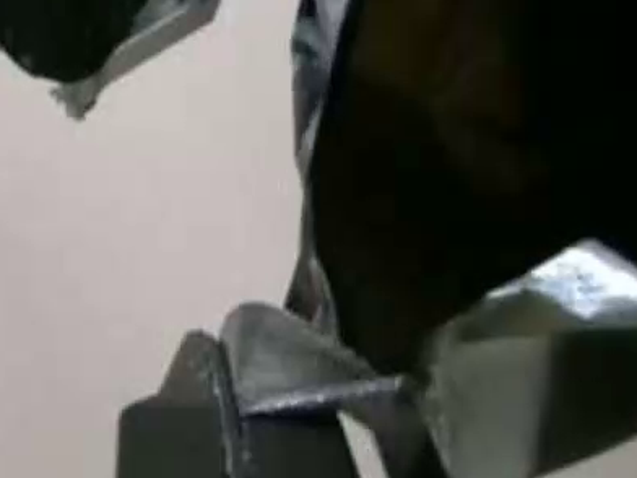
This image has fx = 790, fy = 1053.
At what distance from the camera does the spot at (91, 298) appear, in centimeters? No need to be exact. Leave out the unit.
61
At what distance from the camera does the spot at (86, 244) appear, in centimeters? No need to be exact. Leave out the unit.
60
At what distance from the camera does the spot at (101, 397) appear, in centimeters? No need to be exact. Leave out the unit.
65
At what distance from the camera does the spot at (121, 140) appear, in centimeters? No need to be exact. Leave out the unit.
54
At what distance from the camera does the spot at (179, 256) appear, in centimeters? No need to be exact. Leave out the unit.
54
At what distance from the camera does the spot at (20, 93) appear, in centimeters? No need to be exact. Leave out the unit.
60
